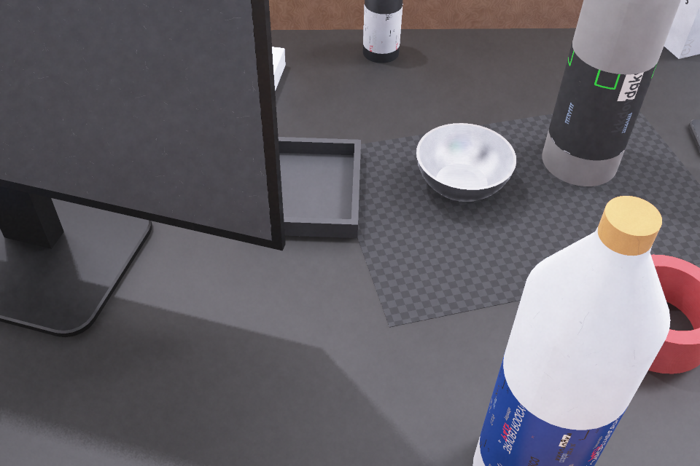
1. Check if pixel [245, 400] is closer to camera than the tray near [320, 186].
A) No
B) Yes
B
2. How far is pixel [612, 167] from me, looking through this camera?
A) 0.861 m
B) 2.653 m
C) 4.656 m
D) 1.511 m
A
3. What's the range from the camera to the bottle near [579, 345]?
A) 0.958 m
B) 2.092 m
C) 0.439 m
C
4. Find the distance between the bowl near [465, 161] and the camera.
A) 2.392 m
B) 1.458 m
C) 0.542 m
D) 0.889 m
D
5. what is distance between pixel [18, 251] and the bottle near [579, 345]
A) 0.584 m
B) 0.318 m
A
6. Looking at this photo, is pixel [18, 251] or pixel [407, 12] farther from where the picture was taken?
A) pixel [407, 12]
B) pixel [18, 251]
A
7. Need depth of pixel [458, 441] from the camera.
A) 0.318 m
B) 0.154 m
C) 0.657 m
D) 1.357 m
C
